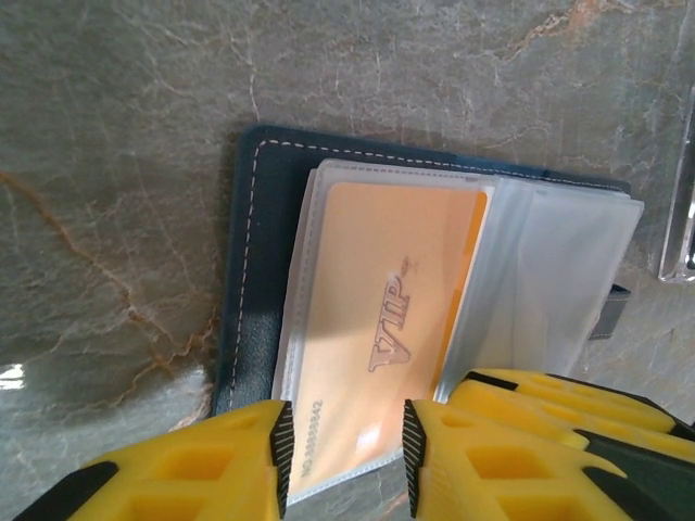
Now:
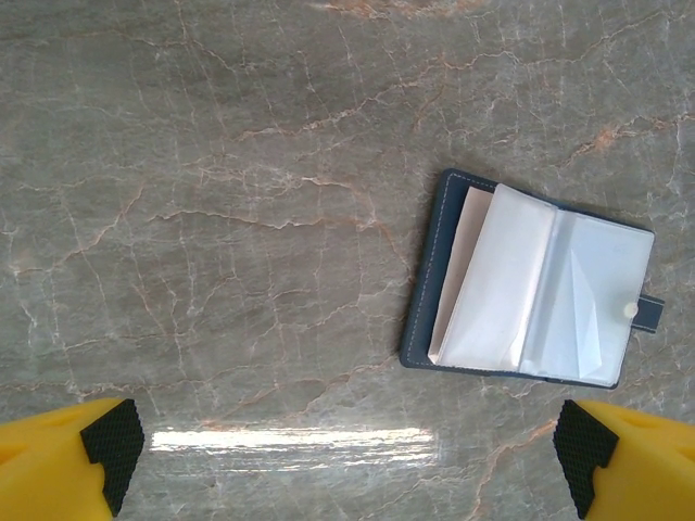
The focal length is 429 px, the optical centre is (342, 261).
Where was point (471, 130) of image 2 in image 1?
out of view
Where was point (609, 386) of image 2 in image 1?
hidden
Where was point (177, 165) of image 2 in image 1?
out of view
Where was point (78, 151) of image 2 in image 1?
out of view
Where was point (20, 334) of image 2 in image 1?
out of view
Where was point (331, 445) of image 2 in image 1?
out of view
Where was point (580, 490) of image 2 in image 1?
on the gripper
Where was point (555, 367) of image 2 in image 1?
hidden
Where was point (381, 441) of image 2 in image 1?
out of view
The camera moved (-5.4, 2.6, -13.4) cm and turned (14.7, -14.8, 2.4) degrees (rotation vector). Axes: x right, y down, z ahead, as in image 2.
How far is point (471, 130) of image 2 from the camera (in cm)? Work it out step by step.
Match in image 1: out of view, so can't triangulate
Estimated depth ≈ 22.5 cm
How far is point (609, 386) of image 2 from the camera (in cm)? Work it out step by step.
Match in image 1: hidden, so can't triangulate
Estimated depth ≈ 26.9 cm
